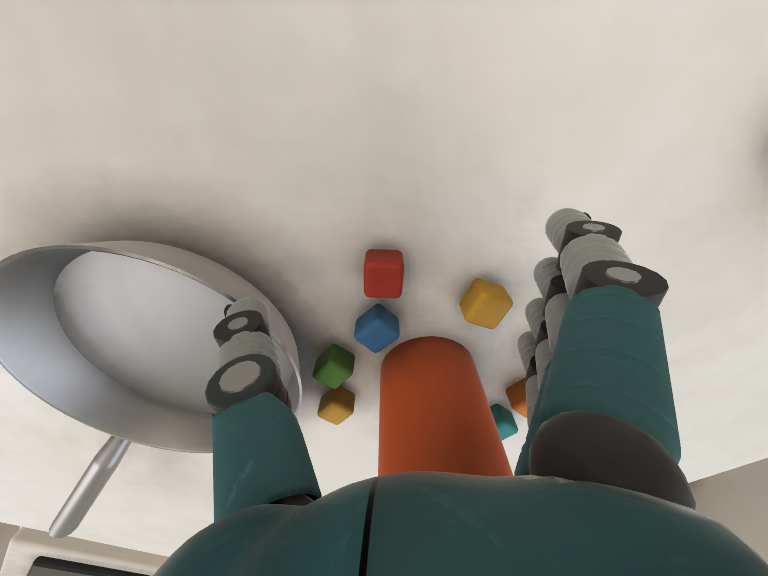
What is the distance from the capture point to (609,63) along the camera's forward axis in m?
0.13

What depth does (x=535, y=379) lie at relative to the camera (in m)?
0.13

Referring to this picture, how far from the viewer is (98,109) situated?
14.0cm

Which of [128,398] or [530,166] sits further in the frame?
[128,398]

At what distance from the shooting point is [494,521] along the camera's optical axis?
1.15 inches

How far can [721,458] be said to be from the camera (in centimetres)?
31.6

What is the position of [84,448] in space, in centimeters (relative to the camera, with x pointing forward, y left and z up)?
(31.4, 33.5, -17.9)

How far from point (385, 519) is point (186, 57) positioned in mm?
186

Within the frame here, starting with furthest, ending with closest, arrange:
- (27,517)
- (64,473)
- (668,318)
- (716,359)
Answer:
(27,517) → (64,473) → (716,359) → (668,318)

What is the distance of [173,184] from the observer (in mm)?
159

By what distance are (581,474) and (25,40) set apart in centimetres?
24.6

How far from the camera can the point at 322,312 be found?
208 mm

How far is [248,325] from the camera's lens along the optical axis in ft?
0.40

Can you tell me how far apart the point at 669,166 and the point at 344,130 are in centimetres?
17.5

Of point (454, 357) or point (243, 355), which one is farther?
point (454, 357)

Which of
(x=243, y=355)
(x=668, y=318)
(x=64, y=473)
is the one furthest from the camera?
(x=64, y=473)

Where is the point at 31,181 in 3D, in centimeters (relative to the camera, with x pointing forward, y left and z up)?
(15.8, 19.9, 6.0)

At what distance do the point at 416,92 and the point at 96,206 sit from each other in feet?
0.63

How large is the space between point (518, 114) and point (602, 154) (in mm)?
52

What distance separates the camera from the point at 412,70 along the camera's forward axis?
0.13m

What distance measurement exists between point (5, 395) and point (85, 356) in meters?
0.13

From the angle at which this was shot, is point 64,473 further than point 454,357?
Yes

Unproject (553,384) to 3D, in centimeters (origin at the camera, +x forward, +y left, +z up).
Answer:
(5.2, -3.1, -1.8)
